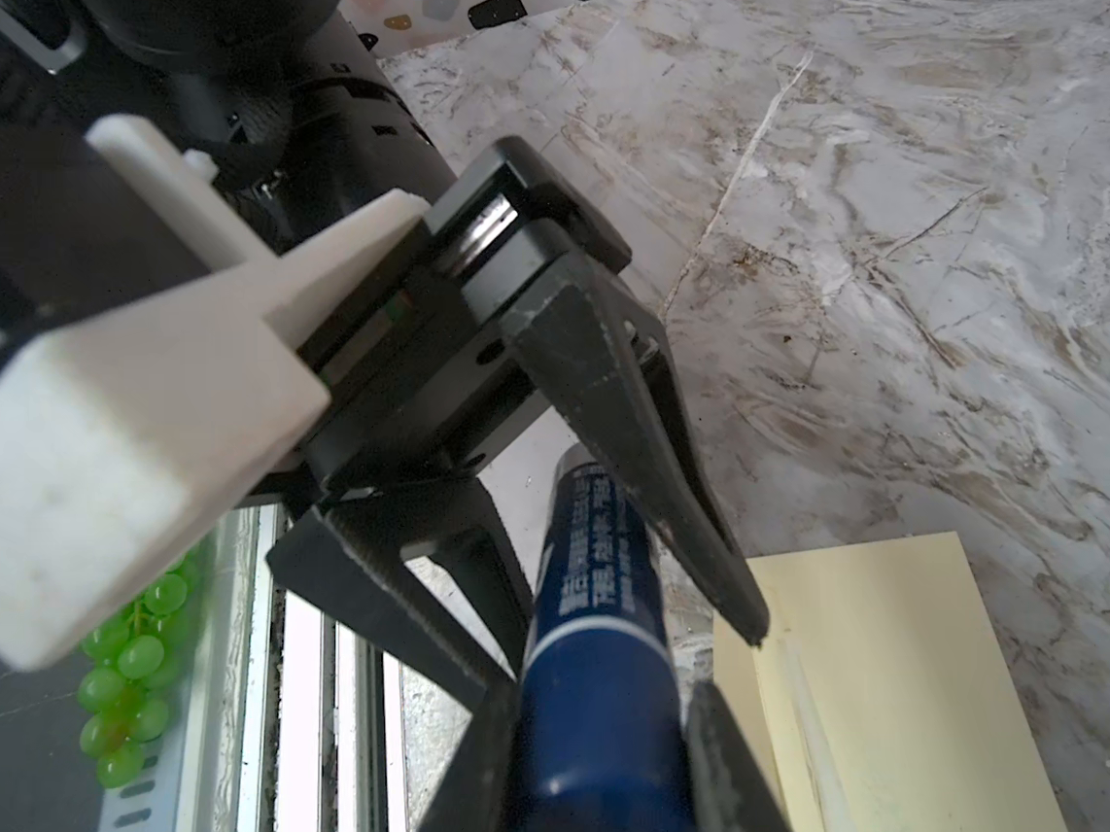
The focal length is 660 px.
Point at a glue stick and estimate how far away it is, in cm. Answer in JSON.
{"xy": [597, 575], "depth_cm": 11.5}
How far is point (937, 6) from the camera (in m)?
0.54
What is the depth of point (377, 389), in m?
0.14
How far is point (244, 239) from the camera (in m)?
0.09
